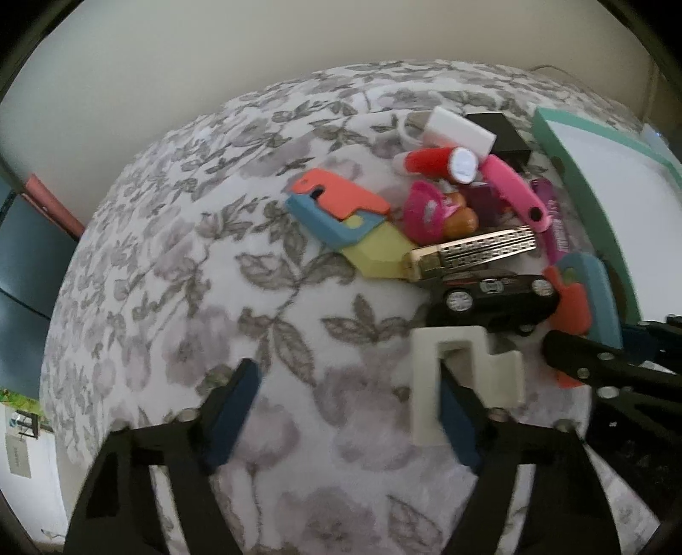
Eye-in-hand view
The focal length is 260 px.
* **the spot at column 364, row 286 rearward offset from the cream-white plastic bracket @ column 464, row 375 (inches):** 2.1
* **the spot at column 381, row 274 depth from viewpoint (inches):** 5.9
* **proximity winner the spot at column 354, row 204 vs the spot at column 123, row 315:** spot at column 354, row 204
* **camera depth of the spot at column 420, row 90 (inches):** 9.4
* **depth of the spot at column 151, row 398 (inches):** 6.3
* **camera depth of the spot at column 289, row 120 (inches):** 10.8
